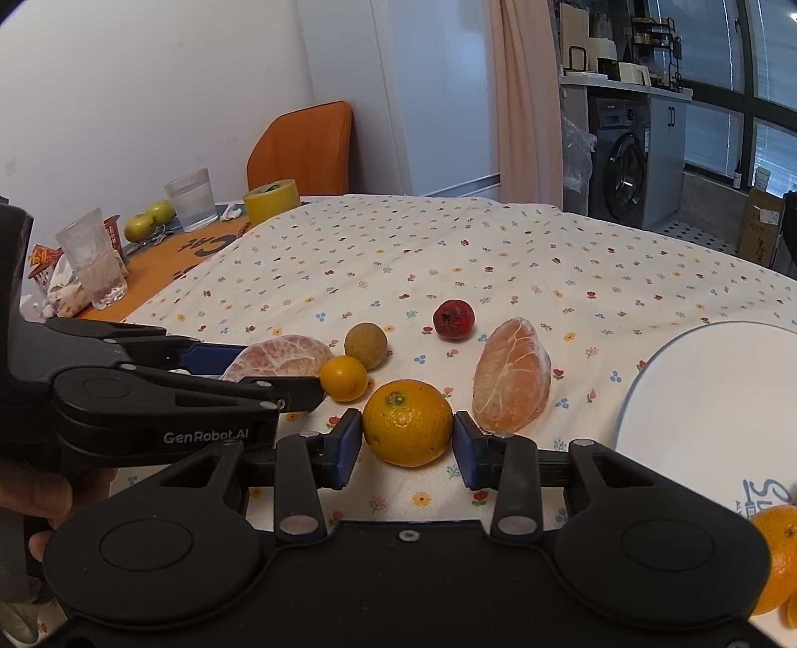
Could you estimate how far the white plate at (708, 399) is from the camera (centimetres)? 13.3
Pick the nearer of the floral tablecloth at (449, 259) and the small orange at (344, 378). small orange
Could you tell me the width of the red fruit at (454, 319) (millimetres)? 26
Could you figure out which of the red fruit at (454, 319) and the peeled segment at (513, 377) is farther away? red fruit
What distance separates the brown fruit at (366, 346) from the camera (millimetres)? 207
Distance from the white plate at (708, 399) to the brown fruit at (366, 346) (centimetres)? 18.4
